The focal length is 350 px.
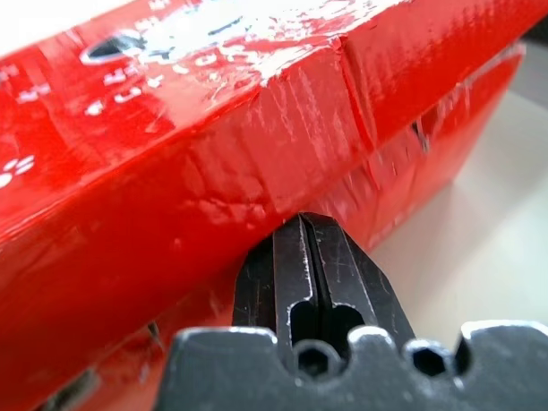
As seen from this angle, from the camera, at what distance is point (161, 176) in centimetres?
6.4

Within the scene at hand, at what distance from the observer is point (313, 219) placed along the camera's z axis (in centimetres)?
8.3

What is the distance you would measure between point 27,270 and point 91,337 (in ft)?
0.062

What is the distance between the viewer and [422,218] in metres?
0.167

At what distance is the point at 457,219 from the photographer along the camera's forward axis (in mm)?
164

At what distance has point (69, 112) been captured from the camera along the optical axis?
0.088 metres

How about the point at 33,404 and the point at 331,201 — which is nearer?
the point at 33,404

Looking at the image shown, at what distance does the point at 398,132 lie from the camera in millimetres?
92

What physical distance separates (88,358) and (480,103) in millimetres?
143

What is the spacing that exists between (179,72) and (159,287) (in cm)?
5.2

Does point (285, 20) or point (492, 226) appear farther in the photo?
point (492, 226)

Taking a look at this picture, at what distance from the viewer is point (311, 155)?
8.0 centimetres

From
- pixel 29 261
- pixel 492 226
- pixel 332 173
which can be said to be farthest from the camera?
pixel 492 226

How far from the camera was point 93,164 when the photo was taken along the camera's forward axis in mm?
66

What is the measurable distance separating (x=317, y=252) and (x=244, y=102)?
0.034 metres

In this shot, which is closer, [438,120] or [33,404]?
[33,404]

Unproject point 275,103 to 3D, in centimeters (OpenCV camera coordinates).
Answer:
(0.0, -2.1, 7.1)

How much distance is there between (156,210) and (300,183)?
0.106 feet

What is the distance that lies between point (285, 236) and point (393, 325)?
1.11 inches

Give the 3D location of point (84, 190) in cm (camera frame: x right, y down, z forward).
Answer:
(-3.3, -0.3, 6.1)

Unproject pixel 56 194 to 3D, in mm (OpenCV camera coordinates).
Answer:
(-39, -2, 62)

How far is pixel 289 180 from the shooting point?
79 mm

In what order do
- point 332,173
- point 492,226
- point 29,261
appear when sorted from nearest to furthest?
point 29,261 < point 332,173 < point 492,226
